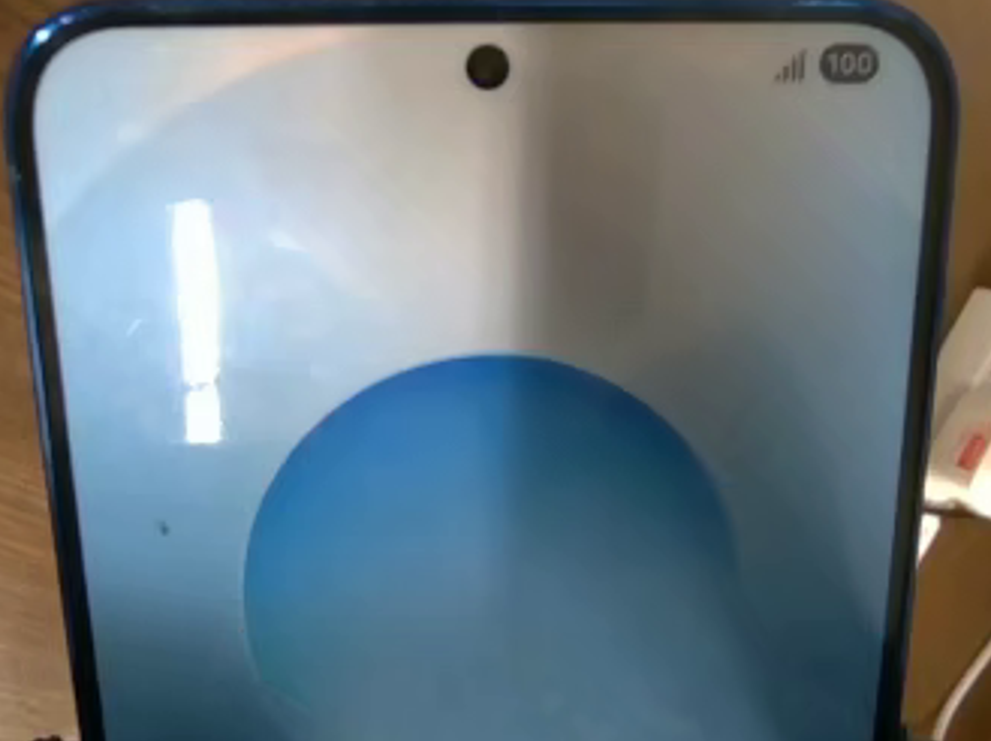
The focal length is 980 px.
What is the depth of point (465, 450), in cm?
8.5
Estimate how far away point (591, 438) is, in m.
0.09
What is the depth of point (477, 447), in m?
0.09
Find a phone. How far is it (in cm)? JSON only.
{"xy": [486, 257], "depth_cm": 8.1}
